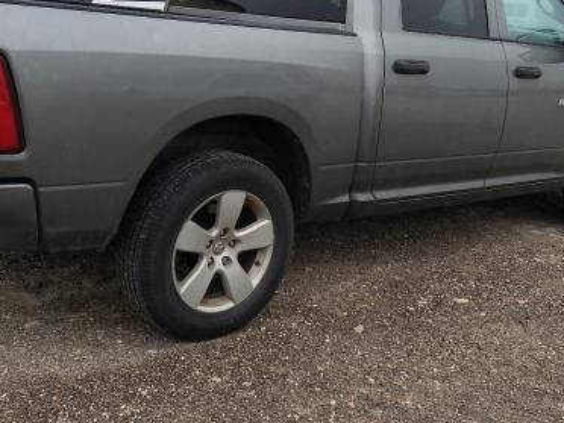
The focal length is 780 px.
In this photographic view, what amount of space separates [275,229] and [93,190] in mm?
849

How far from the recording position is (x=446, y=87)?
379 centimetres

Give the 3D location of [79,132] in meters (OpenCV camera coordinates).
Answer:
(-0.70, -0.27, 2.64)

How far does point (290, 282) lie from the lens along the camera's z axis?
13.0 feet

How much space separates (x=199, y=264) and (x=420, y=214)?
2.54 m

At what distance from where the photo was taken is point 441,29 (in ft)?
12.7

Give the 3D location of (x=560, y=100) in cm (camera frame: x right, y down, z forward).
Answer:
(160, -64, 448)

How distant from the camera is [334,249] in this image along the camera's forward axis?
14.8 feet

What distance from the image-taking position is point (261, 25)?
3.24 m

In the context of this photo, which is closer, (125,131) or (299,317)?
(125,131)

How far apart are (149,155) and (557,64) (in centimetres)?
268

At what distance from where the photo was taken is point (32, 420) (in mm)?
2614

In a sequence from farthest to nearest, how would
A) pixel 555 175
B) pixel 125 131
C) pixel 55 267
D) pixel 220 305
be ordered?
1. pixel 555 175
2. pixel 55 267
3. pixel 220 305
4. pixel 125 131

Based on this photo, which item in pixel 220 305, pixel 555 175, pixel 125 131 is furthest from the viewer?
pixel 555 175

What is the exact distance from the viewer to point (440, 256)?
450 cm

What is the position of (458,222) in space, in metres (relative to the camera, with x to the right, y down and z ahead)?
(1.17, 0.07, 5.20)

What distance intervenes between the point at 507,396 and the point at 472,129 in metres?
1.49

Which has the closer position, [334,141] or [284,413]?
[284,413]

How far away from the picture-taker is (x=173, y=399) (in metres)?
2.82

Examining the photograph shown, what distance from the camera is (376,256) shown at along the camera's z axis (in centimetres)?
442

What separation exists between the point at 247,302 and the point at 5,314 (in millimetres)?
1057

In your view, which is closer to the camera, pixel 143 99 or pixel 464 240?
pixel 143 99

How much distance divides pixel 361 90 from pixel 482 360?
126cm
